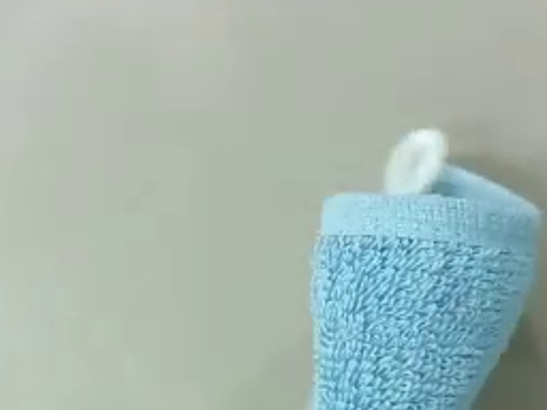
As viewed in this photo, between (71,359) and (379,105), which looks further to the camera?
(71,359)

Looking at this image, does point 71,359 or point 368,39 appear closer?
point 368,39

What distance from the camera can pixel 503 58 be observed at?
0.276 meters

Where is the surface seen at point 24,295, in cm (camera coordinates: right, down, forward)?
(-13.8, 4.7, 41.3)

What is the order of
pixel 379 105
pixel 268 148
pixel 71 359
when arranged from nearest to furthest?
pixel 379 105 → pixel 268 148 → pixel 71 359

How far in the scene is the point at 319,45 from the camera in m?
0.322

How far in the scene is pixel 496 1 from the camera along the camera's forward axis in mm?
281

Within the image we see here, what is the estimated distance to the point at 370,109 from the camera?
30.5 cm

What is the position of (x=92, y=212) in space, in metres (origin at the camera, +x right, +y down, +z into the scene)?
(-0.092, 0.002, 0.387)

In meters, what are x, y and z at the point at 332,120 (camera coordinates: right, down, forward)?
(0.023, -0.035, 0.314)

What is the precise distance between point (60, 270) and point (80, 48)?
0.394 ft

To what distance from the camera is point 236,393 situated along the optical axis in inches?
12.76

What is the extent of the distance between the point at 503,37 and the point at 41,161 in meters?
0.257

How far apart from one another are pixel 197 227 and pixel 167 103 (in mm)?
65

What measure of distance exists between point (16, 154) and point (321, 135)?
0.204 meters

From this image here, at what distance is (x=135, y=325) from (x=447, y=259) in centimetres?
25.8

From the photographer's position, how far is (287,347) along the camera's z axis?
31.2 cm

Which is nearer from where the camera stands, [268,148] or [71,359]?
[268,148]

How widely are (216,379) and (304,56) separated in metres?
0.144

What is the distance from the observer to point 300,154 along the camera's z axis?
0.321 metres

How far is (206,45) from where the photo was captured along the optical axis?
0.358 m

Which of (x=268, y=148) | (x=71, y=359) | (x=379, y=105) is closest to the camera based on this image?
(x=379, y=105)

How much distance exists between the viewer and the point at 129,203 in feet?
1.224
